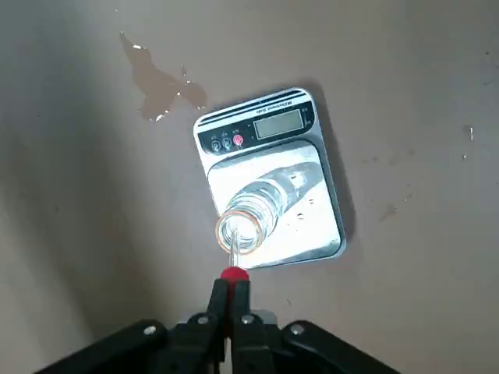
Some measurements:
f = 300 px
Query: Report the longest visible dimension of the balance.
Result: approximately 19.9 centimetres
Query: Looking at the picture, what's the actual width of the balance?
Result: approximately 14.1 centimetres
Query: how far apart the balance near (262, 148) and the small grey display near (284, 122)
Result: approximately 3.9 centimetres
